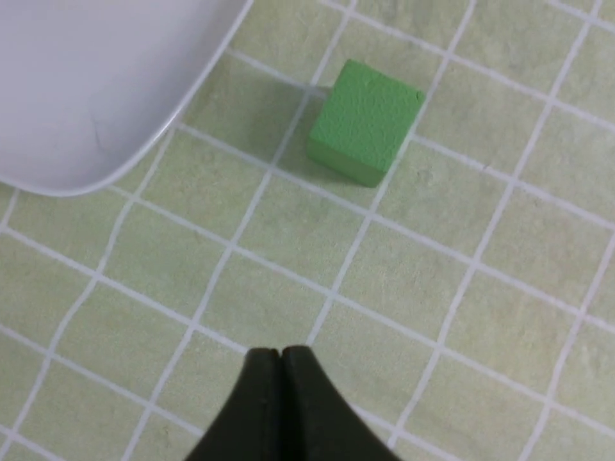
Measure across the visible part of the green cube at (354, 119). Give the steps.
Real size: about 3.4 cm
Edges: (324, 104), (402, 143)
Apparent size = sqrt((402 - 324)^2 + (143 - 104)^2) = 87 px
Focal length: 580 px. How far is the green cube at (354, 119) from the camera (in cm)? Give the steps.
Depth = focal length * real size / apparent size = 580 * 3.4 / 87 = 22.7 cm
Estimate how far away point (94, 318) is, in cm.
25.7
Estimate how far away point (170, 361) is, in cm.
25.4
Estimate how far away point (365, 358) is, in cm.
25.0
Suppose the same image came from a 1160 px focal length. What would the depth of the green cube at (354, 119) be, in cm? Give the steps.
Depth = focal length * real size / apparent size = 1160 * 3.4 / 87 = 45.3 cm
